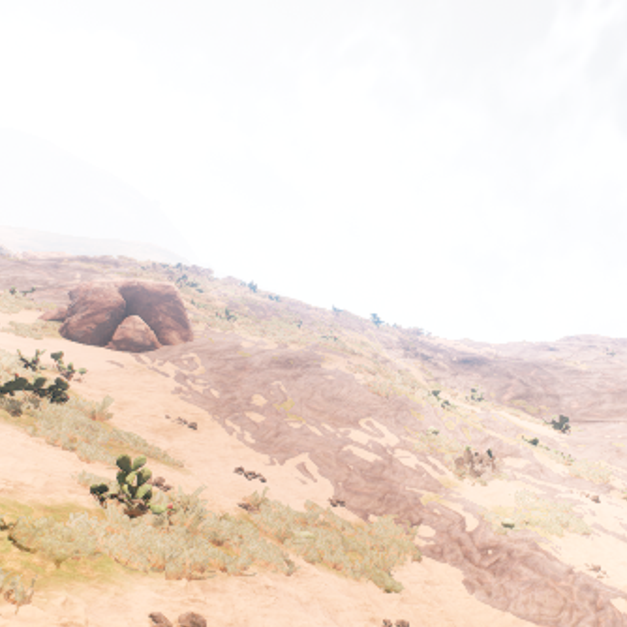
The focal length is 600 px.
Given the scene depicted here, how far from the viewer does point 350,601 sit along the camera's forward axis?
692 centimetres

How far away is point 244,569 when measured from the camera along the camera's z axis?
6335mm

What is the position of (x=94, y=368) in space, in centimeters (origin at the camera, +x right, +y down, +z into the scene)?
(-535, 145, 1593)

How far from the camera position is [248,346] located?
20478mm

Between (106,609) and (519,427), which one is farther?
(519,427)

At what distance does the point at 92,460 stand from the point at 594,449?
49.8 feet

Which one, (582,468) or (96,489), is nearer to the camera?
(96,489)

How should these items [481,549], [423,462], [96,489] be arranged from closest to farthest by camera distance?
[96,489]
[481,549]
[423,462]

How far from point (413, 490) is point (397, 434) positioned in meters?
3.13

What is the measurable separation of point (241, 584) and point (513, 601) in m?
5.30

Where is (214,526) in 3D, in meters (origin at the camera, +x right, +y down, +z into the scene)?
(-1.11, 2.54, 7.27)

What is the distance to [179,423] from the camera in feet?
44.8

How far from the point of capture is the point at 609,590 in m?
9.05

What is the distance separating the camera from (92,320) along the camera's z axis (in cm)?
1856

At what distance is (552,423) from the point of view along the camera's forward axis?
20.7m

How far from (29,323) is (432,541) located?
1363cm

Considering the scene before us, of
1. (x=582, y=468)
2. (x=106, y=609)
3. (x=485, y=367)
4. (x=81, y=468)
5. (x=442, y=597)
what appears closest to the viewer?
(x=106, y=609)

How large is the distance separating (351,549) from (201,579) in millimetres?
4382

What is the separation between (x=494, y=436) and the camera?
16.7 meters

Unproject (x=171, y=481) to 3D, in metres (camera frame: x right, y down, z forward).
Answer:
(-2.00, 2.49, 9.08)

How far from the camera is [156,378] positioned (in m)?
16.8

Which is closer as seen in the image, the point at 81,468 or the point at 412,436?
the point at 81,468

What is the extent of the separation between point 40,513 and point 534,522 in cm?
909
